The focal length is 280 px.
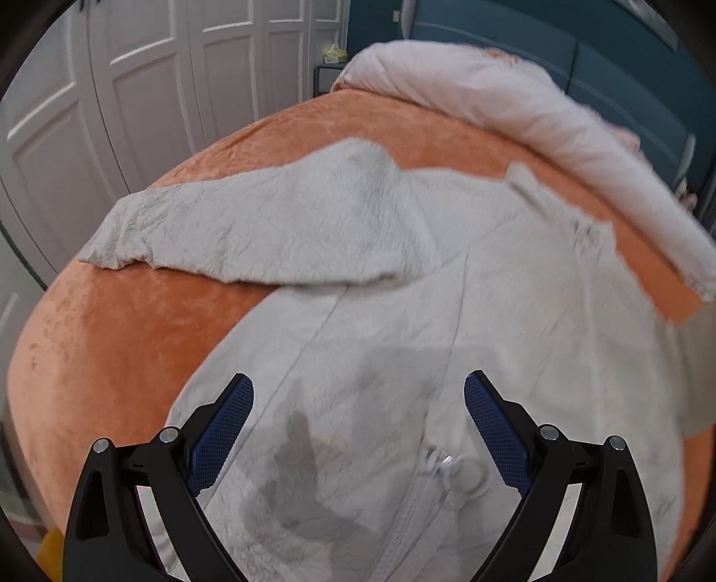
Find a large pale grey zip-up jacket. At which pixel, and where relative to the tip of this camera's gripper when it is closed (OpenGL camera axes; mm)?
(447, 286), offset (72, 46, -91)

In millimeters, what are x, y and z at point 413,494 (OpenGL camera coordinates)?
(28, -106, -122)

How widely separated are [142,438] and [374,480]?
0.593 ft

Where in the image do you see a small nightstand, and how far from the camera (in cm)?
(329, 75), 121.2 cm

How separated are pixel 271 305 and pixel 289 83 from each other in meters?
1.539

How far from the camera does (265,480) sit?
11.9 centimetres

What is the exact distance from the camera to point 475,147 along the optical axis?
50.1 centimetres

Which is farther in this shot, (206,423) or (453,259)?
(453,259)

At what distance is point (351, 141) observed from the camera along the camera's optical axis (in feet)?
0.883

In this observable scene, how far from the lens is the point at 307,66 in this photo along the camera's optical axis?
3.765 feet

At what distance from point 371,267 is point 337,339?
0.197 feet

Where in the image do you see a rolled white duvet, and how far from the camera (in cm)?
(514, 90), 47.8 cm

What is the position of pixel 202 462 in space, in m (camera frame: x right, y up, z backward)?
(-0.047, -0.048, -0.062)

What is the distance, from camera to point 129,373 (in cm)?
17.0

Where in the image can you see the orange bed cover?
(112, 336)

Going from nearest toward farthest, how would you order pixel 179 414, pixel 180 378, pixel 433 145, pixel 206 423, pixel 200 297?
pixel 206 423 < pixel 179 414 < pixel 180 378 < pixel 200 297 < pixel 433 145

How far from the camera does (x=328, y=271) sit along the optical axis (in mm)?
208

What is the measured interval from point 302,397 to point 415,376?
7.2 centimetres

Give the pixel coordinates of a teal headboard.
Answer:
(581,58)

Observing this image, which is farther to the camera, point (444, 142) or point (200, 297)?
point (444, 142)

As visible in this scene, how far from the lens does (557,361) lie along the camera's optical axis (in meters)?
0.185

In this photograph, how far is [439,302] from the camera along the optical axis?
0.686 ft
